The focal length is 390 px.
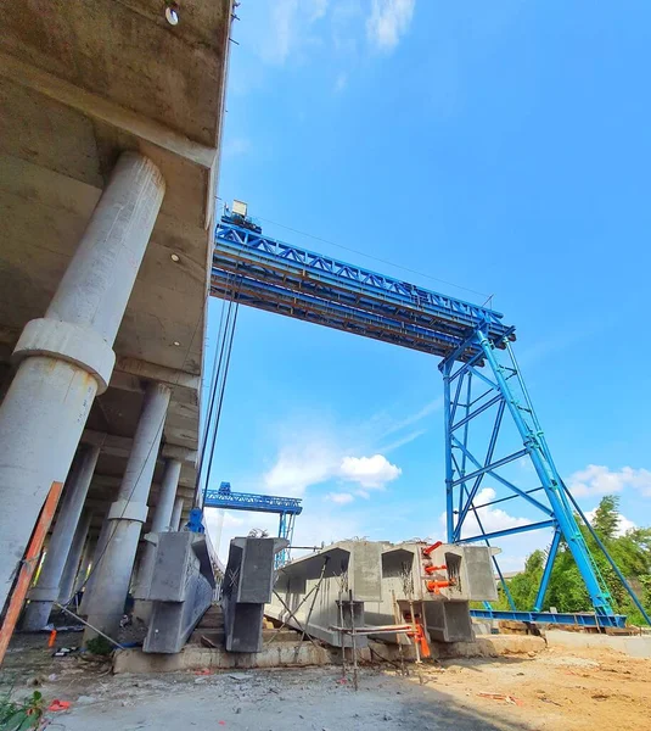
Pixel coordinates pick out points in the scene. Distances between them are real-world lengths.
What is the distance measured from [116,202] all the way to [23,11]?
1.78m

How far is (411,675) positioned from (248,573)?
282cm

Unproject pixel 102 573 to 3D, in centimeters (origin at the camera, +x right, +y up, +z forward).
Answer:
(-471, -439, 833)

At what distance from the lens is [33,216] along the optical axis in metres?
6.12

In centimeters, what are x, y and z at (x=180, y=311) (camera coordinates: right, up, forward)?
(-290, 109, 789)

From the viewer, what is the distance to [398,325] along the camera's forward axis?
15.8 m

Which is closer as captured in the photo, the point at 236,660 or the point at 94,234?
the point at 94,234

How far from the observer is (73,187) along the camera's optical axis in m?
5.56

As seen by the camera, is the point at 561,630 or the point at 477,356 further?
the point at 477,356

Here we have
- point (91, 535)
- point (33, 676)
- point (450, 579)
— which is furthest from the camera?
point (91, 535)

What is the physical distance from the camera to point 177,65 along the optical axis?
4203 mm

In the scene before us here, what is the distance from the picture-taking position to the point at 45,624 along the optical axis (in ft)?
37.2

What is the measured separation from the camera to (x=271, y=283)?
1371 centimetres

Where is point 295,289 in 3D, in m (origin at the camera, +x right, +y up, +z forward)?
(-1.08, 2.70, 13.98)

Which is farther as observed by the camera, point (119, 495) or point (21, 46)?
point (119, 495)

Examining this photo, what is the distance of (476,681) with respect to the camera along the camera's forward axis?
17.9 feet

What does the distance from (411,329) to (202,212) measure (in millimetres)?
11787

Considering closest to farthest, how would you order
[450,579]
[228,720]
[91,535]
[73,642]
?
[228,720] < [450,579] < [73,642] < [91,535]

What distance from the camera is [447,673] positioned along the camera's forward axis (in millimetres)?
6016

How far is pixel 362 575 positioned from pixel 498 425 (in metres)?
9.96

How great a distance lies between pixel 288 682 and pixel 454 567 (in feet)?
11.8

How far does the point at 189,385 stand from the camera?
10406 mm

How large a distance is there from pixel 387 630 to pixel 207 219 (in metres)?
6.53
